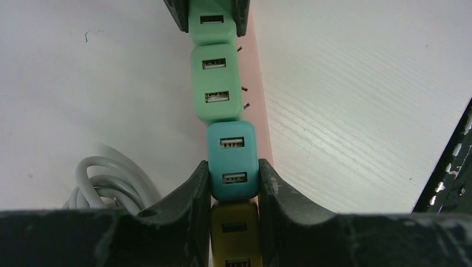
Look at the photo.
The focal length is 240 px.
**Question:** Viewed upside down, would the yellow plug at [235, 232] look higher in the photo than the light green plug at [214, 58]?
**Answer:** yes

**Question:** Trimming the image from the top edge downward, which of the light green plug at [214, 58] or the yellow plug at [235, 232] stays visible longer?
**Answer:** the yellow plug

